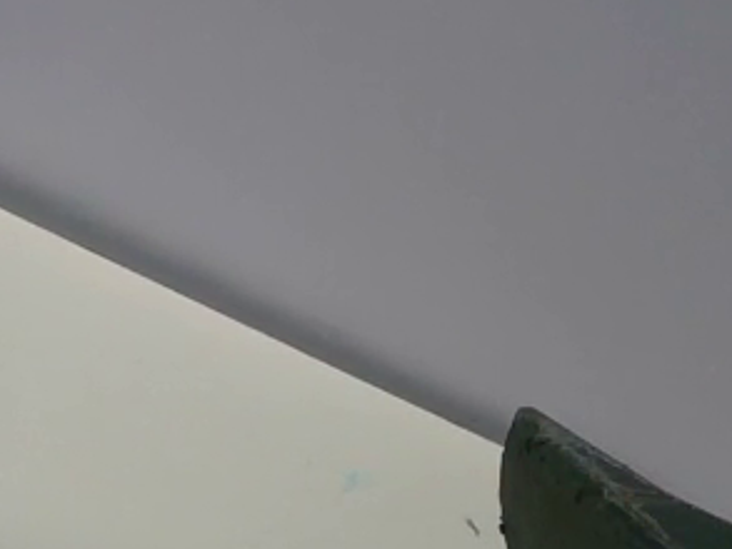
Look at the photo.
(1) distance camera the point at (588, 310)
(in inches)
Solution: 25.3
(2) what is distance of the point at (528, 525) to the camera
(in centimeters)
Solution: 13.2
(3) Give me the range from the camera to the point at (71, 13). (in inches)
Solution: 21.4
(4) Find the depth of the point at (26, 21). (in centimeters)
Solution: 55.1
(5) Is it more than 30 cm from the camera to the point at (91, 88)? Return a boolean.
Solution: True
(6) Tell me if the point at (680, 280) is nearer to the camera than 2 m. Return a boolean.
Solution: True
